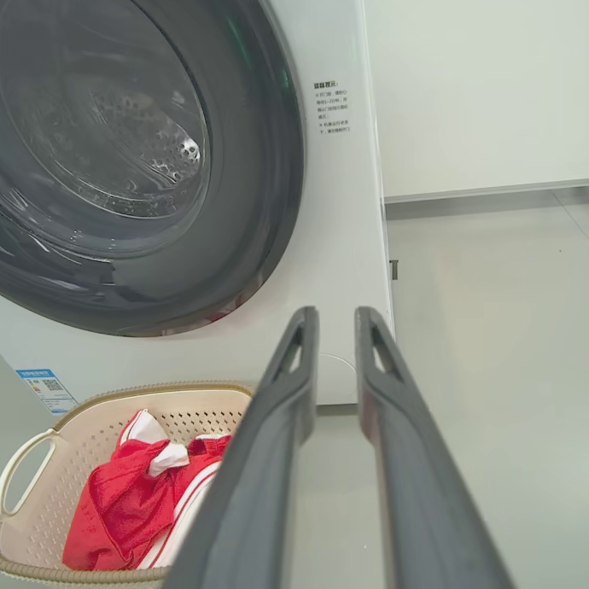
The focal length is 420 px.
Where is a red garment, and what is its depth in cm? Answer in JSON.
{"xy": [128, 500], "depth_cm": 44.3}
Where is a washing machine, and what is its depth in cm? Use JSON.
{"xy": [109, 122], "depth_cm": 42.6}
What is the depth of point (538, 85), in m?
0.84
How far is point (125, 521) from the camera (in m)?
0.44
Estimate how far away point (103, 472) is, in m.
0.44
